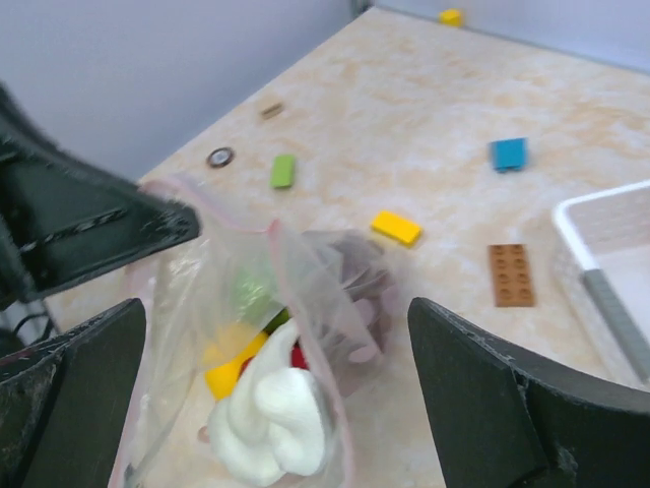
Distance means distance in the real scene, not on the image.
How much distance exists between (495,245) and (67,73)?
1.841 ft

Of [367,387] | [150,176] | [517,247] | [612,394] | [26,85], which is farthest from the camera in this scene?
[150,176]

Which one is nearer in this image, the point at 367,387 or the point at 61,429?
the point at 61,429

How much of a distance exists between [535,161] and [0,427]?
53.7 cm

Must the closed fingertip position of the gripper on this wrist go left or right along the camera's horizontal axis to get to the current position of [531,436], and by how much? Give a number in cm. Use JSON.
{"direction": "right", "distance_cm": 5.3}

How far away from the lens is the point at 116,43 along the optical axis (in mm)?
573

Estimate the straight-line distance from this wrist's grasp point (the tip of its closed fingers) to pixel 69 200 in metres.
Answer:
0.116

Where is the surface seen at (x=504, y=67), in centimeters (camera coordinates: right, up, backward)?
(24.0, 23.8, -61.3)

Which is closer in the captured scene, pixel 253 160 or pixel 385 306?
pixel 385 306

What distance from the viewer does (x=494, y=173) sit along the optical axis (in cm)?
50.7

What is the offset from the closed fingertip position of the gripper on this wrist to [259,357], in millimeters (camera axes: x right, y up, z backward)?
(-24, -47, -116)

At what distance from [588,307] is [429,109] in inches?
13.13

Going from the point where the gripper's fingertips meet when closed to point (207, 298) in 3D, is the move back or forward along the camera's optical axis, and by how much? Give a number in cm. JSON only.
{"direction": "forward", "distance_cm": 9.8}

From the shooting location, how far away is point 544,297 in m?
0.410

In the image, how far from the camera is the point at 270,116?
2.140ft

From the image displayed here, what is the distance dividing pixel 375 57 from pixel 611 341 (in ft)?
1.716

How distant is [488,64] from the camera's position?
623mm

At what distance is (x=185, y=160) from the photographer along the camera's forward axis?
63.2cm

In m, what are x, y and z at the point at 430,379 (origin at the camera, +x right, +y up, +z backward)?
(0.030, -0.040, -0.131)

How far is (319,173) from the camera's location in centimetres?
56.2

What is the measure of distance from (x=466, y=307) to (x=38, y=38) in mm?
581

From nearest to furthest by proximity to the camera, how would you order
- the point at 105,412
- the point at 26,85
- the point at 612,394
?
the point at 612,394, the point at 105,412, the point at 26,85

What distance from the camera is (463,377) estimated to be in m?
0.108

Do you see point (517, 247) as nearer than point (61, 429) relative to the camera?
No

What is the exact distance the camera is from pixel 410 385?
0.385 m

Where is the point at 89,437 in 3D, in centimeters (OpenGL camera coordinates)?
(-5.7, -4.7, -10.0)

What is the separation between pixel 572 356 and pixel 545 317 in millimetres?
38
